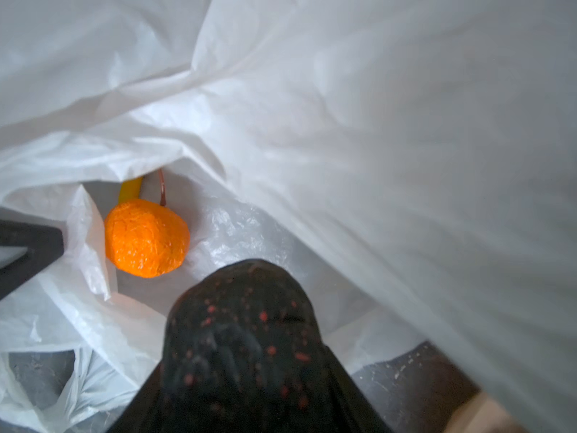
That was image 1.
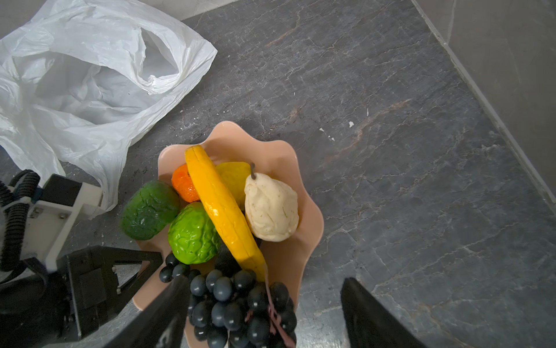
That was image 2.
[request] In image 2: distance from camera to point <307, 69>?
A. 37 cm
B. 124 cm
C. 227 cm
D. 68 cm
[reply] A
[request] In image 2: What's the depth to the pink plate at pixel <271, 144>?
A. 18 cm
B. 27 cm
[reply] B
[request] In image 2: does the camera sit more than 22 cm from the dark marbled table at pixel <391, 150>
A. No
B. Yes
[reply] B
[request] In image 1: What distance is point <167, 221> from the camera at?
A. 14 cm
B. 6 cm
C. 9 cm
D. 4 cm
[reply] A
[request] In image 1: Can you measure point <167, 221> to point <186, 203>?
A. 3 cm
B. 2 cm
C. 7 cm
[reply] A
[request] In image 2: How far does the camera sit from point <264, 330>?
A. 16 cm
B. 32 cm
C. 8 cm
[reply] A
